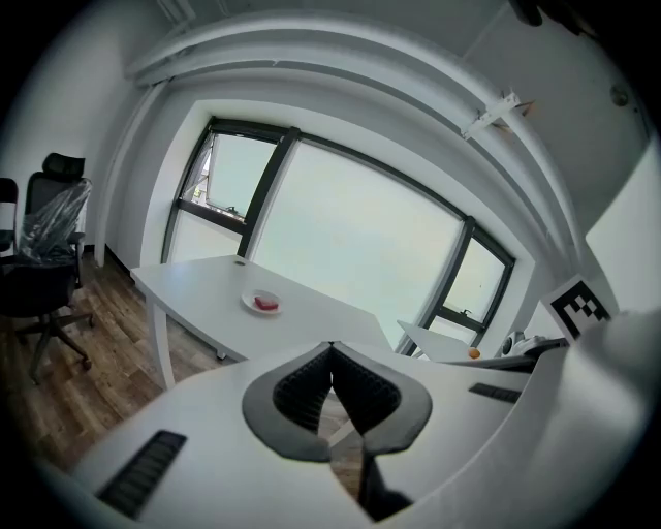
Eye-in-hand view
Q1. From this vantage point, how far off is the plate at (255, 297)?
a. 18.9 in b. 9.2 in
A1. a. 18.9 in

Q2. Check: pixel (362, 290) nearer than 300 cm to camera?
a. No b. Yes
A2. b. Yes

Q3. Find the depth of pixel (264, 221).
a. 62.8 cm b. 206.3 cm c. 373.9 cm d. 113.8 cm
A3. d. 113.8 cm

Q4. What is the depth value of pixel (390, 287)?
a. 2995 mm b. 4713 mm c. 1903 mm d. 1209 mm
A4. d. 1209 mm

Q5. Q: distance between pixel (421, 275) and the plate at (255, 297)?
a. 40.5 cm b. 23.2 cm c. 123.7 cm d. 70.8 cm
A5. c. 123.7 cm

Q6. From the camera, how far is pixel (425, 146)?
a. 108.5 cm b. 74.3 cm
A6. b. 74.3 cm

